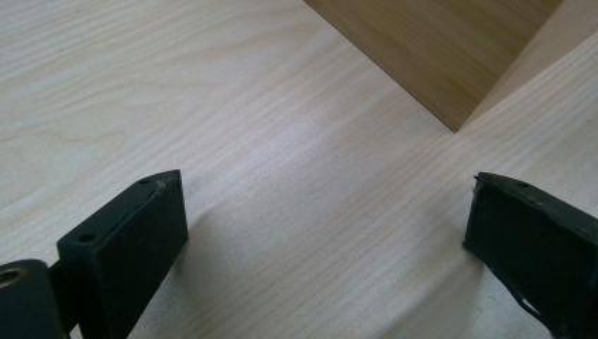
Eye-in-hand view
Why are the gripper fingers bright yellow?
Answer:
The gripper fingers are actually black, not bright yellow.
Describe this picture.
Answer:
Two black gripper fingers are held over a pale wood-grain surface, with part of a wooden object at the upper right.
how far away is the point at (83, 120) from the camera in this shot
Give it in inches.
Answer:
5
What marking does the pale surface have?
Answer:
It has a streaky wood-grain pattern.
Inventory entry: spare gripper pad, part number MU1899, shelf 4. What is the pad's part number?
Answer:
MU1899
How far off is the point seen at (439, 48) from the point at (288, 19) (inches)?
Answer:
3
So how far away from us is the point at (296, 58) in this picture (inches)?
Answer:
5
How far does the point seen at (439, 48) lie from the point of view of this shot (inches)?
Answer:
4
